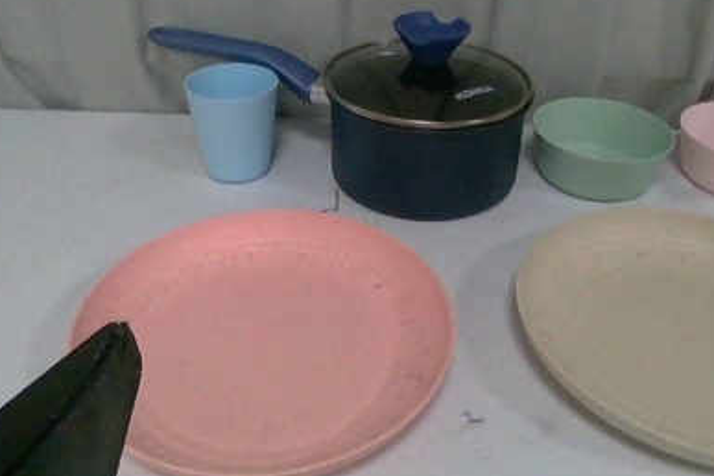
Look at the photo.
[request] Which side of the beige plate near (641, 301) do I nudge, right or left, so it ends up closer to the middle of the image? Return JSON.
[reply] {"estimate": "right"}
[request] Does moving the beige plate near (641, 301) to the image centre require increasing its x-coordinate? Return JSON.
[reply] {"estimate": "no"}
